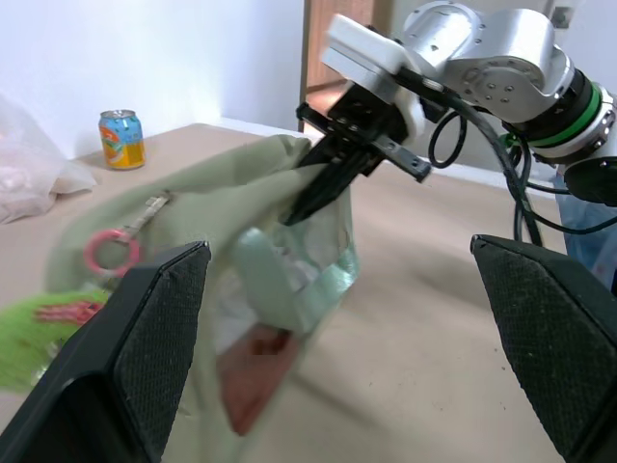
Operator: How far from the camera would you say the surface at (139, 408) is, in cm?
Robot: 6.2 cm
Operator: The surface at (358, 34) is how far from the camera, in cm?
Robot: 22.3 cm
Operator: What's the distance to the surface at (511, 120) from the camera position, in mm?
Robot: 290 mm
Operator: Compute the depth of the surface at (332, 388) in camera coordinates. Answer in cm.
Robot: 27.1 cm
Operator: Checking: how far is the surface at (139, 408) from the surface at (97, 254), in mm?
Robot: 127 mm
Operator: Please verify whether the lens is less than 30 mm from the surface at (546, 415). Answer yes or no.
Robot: No
